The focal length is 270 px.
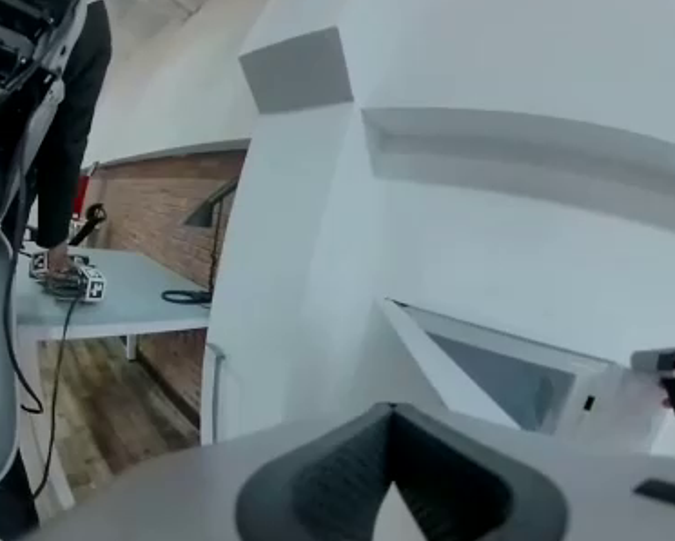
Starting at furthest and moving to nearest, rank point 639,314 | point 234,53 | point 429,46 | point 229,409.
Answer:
point 234,53 > point 229,409 > point 429,46 > point 639,314

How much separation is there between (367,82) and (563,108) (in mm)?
518

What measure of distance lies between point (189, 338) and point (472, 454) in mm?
1595

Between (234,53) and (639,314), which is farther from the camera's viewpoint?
(234,53)

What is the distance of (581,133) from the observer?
42.7 cm

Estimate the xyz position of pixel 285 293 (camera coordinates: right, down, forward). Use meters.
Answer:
(-0.140, 0.061, 0.744)

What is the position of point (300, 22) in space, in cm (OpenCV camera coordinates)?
(-13.6, -68.8, 62.3)

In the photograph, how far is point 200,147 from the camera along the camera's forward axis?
1271mm

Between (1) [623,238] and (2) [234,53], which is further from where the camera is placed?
(2) [234,53]

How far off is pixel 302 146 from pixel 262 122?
0.810 feet

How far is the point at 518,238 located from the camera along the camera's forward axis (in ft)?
1.95

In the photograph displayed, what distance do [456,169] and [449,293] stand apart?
35.3cm

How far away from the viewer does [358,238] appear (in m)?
0.84

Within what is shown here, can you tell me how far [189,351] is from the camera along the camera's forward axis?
1.39m

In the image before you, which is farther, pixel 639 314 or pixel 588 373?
pixel 639 314

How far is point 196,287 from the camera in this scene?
1300mm

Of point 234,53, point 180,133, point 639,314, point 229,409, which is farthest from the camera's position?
point 180,133

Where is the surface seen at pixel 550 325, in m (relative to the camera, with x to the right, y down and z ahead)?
(0.515, 0.140, 0.534)

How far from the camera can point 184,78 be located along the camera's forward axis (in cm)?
149.0

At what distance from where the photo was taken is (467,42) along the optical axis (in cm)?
53.7

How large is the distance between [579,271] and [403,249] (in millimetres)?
478

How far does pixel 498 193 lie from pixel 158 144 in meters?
1.85

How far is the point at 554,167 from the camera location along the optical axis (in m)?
0.55
